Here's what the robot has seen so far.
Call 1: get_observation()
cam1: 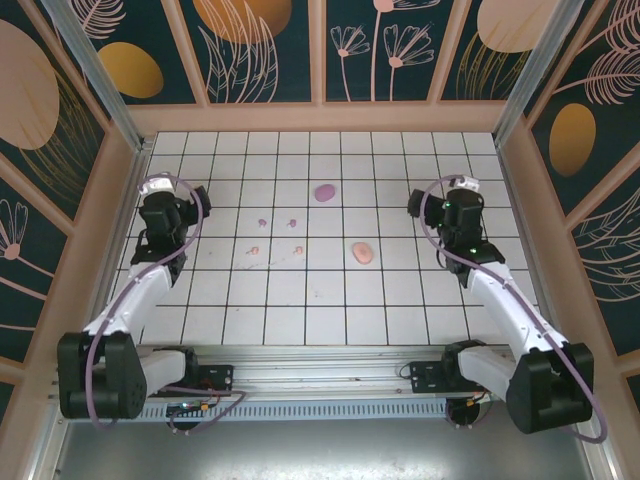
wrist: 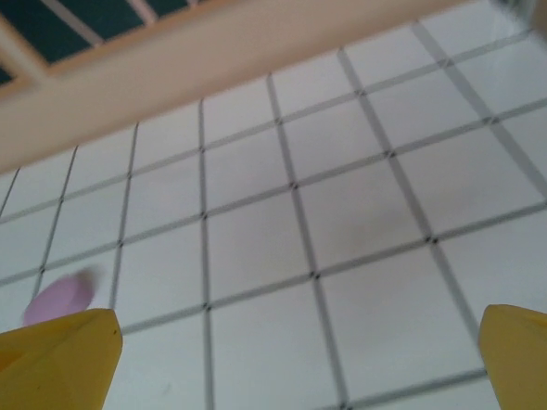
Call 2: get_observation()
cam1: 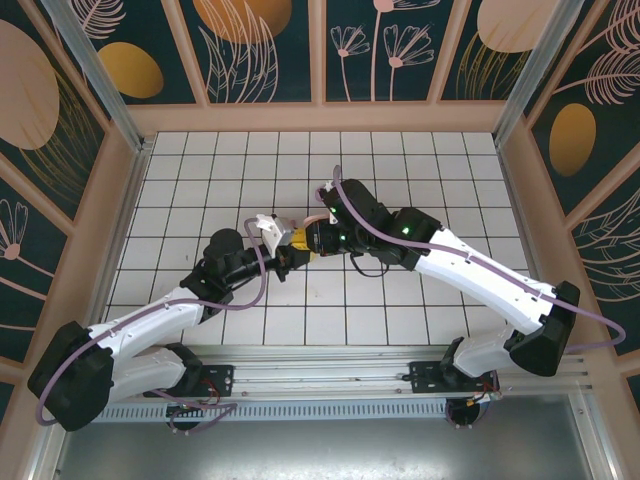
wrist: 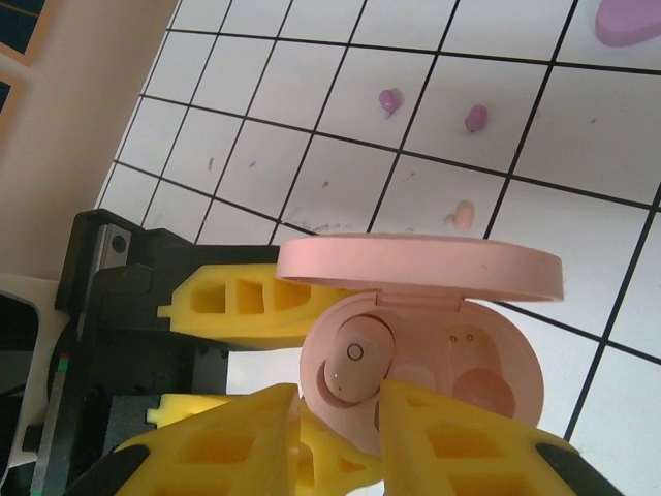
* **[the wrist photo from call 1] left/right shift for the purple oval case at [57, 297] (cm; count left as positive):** +22.5
